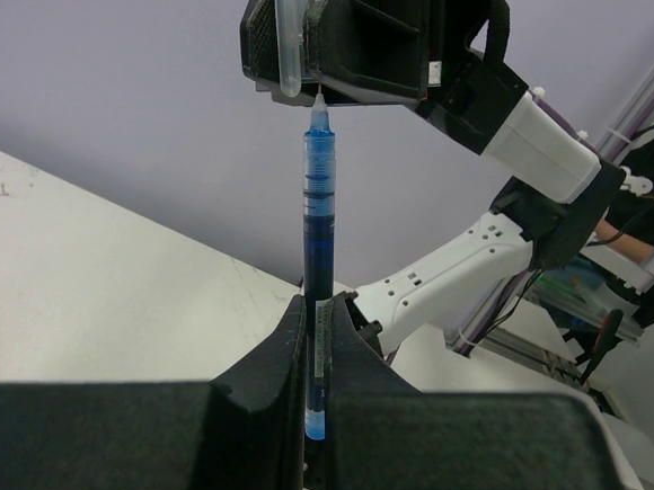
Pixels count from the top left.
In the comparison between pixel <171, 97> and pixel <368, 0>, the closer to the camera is pixel <368, 0>.
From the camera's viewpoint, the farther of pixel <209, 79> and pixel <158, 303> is pixel <209, 79>.
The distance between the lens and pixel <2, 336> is 43.1 centimeters.
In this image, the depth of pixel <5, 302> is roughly 46.4 centimeters.
